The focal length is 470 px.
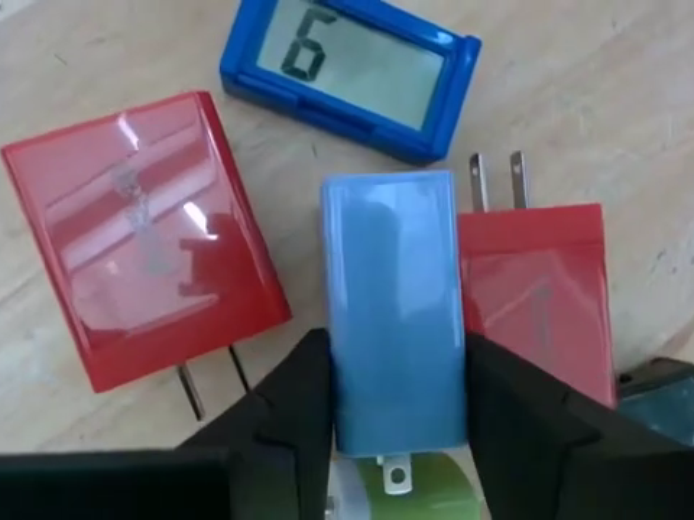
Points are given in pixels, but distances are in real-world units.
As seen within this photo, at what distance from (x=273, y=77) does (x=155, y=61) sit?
33mm

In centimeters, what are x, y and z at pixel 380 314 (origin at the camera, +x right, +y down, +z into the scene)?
(0.6, 1.0, 8.7)

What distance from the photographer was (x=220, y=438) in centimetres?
6.0

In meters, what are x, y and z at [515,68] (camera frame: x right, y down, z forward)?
(0.051, -0.058, 0.142)

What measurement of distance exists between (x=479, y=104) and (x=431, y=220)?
0.069 meters

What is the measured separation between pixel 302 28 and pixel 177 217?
0.059m

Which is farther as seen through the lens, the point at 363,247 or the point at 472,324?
the point at 472,324

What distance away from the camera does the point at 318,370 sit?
84mm

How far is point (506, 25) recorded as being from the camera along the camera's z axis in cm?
14.1

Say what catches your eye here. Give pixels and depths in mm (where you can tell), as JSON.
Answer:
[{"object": "blue clock display", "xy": [349, 71], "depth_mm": 121}, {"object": "green block", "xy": [409, 500]}, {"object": "light blue plug block", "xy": [392, 312], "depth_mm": 87}]

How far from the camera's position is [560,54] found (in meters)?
0.145

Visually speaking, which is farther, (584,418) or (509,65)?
(509,65)

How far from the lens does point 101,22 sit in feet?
0.391

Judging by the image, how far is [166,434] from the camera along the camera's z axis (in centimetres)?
12.2

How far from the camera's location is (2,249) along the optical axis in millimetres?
114

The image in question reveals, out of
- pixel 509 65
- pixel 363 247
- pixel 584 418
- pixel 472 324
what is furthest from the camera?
pixel 509 65

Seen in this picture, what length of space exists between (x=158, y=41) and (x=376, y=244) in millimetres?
84

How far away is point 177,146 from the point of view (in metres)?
0.097
